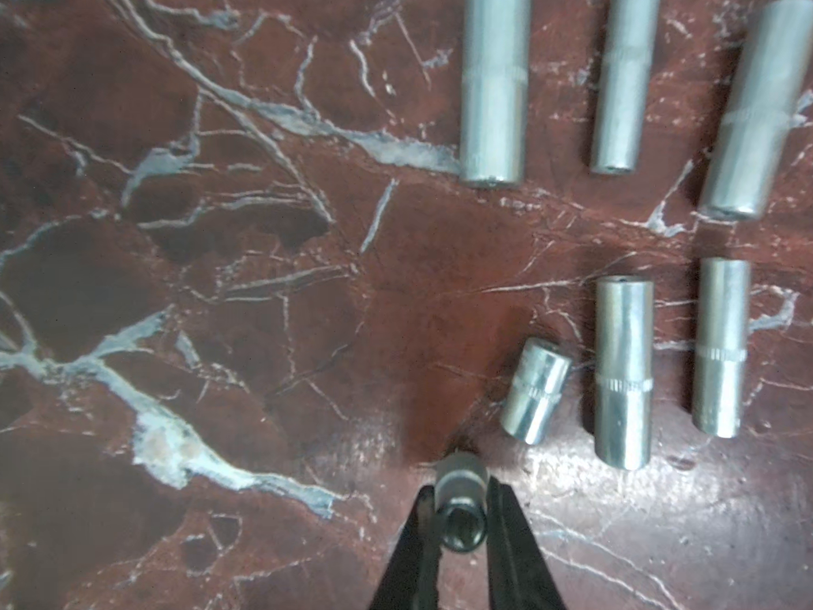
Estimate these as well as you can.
The small short socket at (543, 364) — how wide is it in reality (centimeters)?

The real width of the small short socket at (543, 364) is roughly 1.3 cm.

How long is the small short socket at (543, 364) please (centimeters)?

In real life, the small short socket at (543, 364) is about 2.6 cm long.

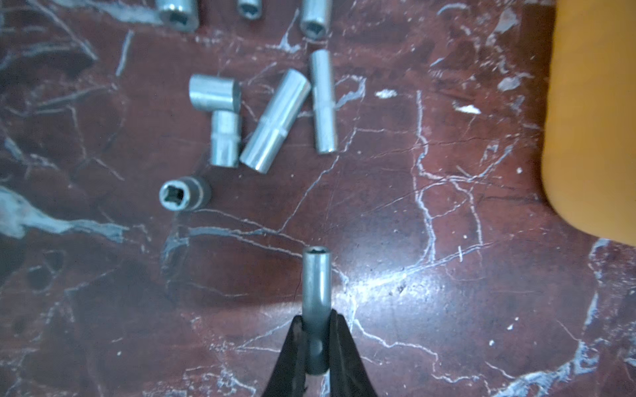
How long is the slim steel socket at (279, 116) please (centimeters)?

In real life, the slim steel socket at (279, 116) is about 4.8 cm long.

